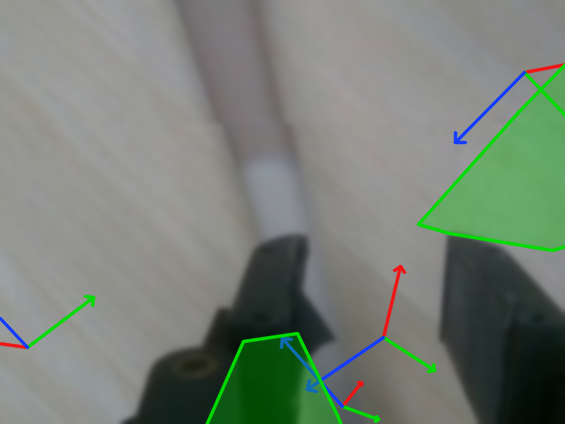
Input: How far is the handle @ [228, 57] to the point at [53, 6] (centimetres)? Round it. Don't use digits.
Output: Six centimetres.
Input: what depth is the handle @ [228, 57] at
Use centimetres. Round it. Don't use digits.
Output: Fifteen centimetres.
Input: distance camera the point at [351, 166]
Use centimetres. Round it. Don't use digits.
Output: Fifteen centimetres.
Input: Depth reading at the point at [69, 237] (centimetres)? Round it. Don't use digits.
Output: Sixteen centimetres.
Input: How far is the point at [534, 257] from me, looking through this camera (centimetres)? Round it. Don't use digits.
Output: Fourteen centimetres.
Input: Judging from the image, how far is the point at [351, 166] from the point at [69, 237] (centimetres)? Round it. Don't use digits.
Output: Eight centimetres.
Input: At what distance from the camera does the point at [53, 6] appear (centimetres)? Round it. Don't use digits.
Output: Seventeen centimetres.
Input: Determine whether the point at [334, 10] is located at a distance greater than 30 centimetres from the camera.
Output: No.
